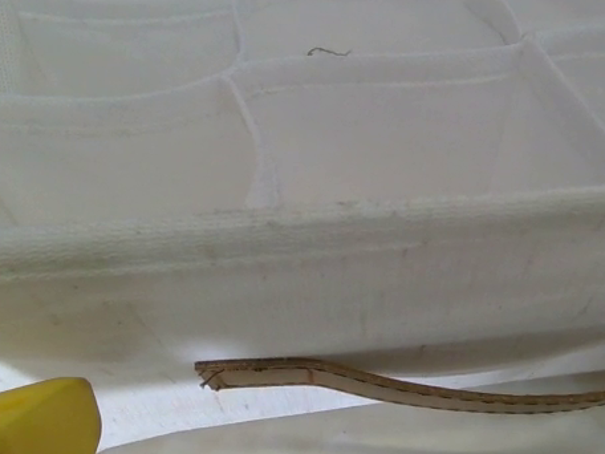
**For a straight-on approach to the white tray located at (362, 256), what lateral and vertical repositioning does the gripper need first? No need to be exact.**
right 1 mm, up 33 mm

